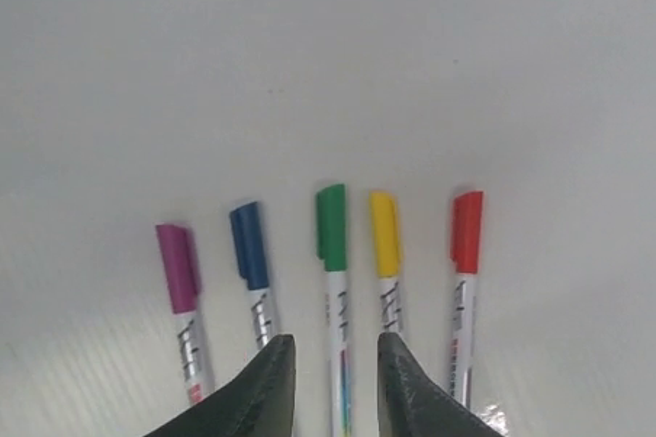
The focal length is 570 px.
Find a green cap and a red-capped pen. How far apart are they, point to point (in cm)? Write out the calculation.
Green cap: pixel (333, 198), depth ≈ 27.3 cm
Red-capped pen: pixel (468, 205), depth ≈ 28.2 cm
Difference in the image plane ≈ 6.7 cm
Depth difference = 28.2 - 27.3 = 0.9 cm
Distance = sqrt(difference in the image plane^2 + depth difference^2) = sqrt(6.7^2 + 0.9^2) = 6.8 cm
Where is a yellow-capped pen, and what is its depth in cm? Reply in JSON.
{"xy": [386, 237], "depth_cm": 27.5}
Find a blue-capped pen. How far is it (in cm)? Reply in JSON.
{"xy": [246, 217], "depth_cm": 26.3}
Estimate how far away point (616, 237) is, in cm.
30.5
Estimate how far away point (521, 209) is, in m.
0.30
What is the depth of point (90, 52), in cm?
26.3
